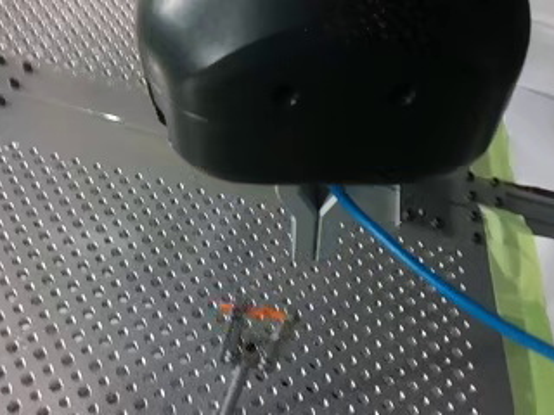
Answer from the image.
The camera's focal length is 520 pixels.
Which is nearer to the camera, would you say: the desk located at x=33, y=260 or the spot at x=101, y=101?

desk located at x=33, y=260

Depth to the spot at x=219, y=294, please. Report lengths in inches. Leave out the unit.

17.2

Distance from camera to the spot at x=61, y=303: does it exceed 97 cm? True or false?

false

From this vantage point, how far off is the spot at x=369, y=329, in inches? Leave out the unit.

17.5

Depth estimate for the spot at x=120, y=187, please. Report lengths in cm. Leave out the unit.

49.0

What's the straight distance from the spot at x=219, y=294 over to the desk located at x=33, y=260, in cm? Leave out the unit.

15.1

